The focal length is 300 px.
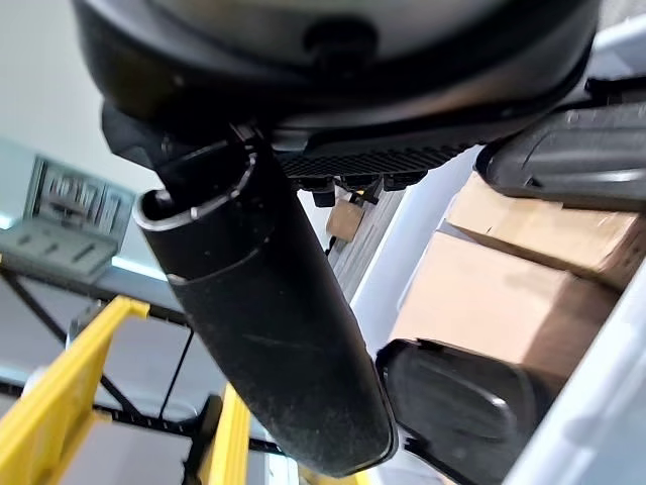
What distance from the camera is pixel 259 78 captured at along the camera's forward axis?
4.9 cm

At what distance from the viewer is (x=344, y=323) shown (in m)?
0.076

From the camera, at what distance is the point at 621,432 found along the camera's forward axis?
235mm

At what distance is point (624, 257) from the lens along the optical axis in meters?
0.294

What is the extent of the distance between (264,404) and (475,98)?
0.082 m

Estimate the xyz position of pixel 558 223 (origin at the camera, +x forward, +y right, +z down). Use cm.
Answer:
(35.0, 26.9, -3.3)

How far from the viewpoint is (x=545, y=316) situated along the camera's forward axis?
326 millimetres

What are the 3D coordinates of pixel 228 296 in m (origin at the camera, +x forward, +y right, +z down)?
(0.064, -0.020, 0.009)

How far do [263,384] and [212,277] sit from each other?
0.101ft

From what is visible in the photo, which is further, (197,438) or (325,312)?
(197,438)

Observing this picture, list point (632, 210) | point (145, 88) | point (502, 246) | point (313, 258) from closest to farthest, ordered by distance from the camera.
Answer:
point (145, 88) < point (313, 258) < point (632, 210) < point (502, 246)

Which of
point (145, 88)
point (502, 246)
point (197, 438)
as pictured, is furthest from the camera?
point (197, 438)

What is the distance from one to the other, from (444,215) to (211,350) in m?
0.554

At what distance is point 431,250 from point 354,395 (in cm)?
49.8

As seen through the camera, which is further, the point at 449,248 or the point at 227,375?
the point at 449,248

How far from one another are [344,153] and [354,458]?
8.5 cm

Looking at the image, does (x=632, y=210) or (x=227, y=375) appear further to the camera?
(x=632, y=210)

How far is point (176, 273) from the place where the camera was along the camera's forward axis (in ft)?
0.201

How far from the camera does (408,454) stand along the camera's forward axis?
41.1cm

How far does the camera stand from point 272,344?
0.069 m

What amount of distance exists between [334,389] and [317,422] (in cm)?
1.2

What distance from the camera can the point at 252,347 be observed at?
0.069 m

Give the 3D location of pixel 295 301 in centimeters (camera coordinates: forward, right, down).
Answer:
(6.8, -0.6, 1.1)
